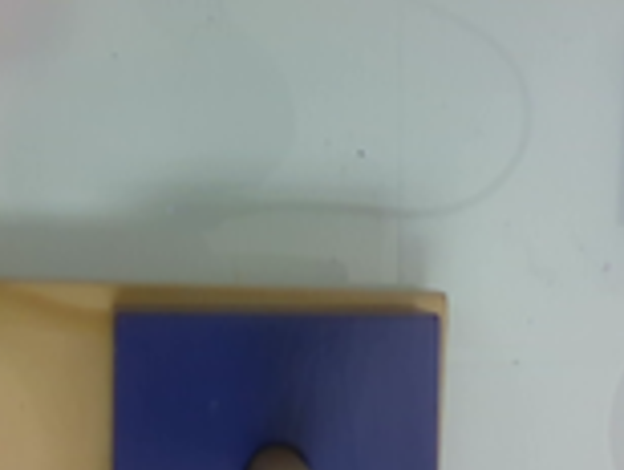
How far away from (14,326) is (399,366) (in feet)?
0.31

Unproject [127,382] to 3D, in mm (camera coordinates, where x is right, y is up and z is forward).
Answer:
(-44, -35, 292)

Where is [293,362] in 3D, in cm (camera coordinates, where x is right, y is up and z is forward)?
(-0.4, -3.1, 29.9)

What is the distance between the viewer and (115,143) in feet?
1.07

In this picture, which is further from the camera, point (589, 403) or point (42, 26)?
point (589, 403)

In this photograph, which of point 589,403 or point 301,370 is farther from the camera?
point 589,403

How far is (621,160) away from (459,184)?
0.05 meters

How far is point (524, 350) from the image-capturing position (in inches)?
13.68

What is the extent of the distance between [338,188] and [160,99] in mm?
54

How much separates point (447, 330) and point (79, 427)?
10.4 centimetres

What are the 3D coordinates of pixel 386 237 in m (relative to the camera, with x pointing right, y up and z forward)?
(0.020, -0.001, 0.340)

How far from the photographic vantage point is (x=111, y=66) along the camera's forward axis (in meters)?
0.33

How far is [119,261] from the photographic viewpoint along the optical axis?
327 millimetres

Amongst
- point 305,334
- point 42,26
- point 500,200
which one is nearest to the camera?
point 305,334

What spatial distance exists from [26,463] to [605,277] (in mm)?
165

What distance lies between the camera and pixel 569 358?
0.35 meters

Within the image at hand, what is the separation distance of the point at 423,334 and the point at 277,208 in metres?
0.06

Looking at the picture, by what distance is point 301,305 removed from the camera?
32.1cm

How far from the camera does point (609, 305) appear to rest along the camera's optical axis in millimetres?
351

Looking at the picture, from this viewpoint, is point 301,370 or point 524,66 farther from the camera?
point 524,66

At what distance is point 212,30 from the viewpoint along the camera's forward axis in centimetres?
33.0

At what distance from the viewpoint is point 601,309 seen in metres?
0.35

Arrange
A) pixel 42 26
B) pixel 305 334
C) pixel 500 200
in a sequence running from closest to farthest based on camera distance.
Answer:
1. pixel 305 334
2. pixel 42 26
3. pixel 500 200
